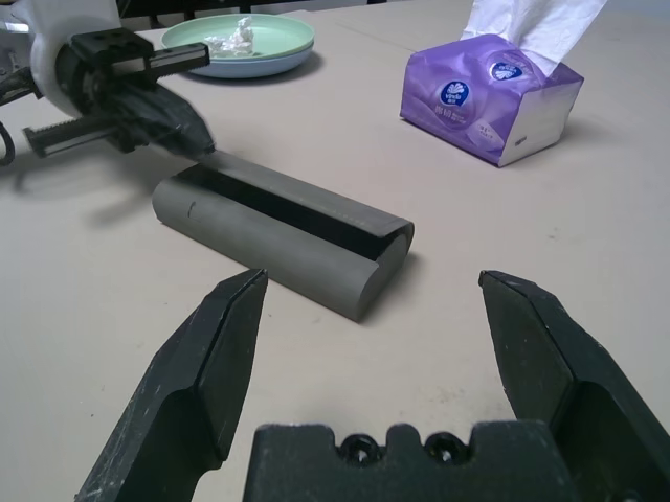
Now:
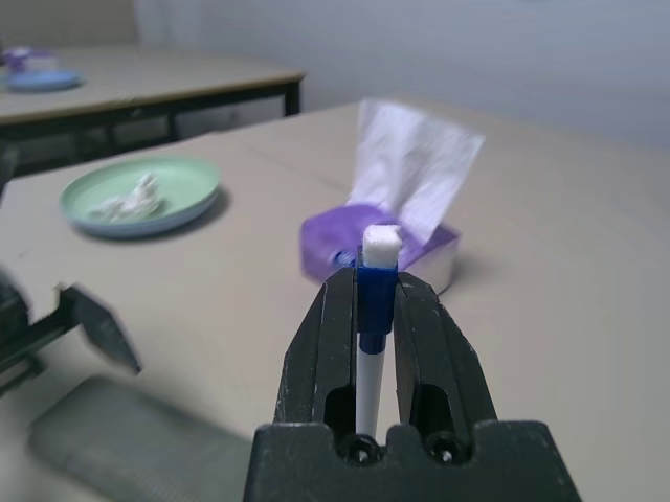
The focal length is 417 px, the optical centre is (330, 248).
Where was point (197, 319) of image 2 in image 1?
[295, 143]
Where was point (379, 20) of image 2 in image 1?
out of view
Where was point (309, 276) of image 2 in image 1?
[408, 118]
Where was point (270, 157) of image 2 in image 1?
[363, 32]
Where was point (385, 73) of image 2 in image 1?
out of view
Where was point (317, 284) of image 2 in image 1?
[415, 130]
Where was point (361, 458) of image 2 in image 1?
on the gripper
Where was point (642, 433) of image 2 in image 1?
out of view
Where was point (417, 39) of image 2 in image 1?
out of view
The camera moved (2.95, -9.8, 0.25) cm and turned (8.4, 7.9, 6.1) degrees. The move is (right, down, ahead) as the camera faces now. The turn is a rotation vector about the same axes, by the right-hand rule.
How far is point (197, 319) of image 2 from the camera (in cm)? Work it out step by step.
Match in image 1: (295, 143)
Lens distortion: small
Without the rotation = (295, 143) rotated by (-8.4, -7.9, -6.1) degrees = (230, 212)
Shift in y = 212 − 319 = -107 px
Pixels from centre = 212 − 248 = -36 px
Depth = (focal length × move down − pixels from centre × move ahead) / shift = (417 × (-9.8) − (-36) × 0.25) / (-107) = (-4086.6 − (-9)) / (-107) = -4077.6 / (-107) = 38.1 cm
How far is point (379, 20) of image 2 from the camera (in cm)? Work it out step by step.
Match in image 1: out of view, so can't triangulate
Depth by eye ≈ 152.8 cm
